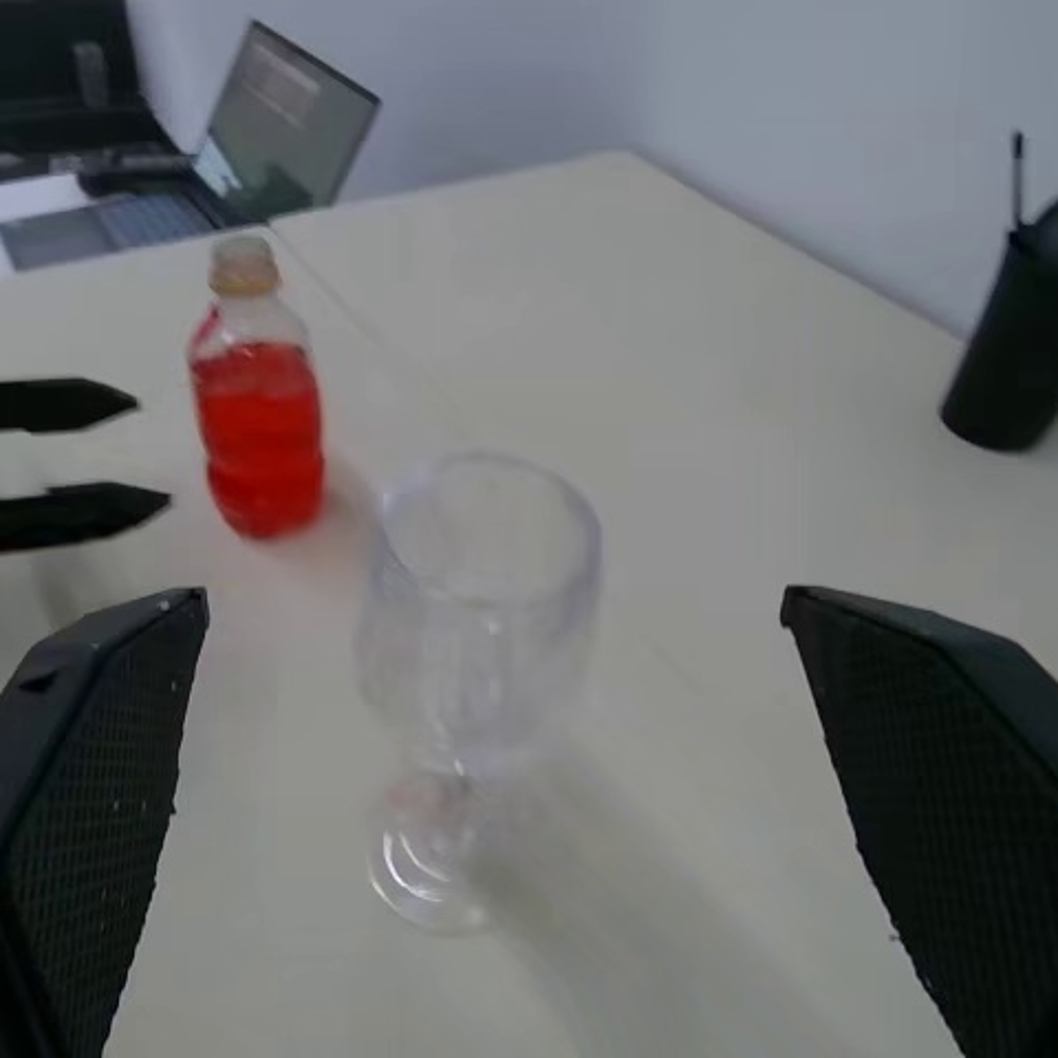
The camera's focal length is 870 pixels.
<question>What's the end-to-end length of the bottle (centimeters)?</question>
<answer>15 cm</answer>
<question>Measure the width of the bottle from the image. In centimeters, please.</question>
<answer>6 cm</answer>
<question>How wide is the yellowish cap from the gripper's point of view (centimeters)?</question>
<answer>3 cm</answer>
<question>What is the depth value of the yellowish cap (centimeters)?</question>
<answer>38 cm</answer>
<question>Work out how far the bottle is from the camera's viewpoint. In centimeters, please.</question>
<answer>39 cm</answer>
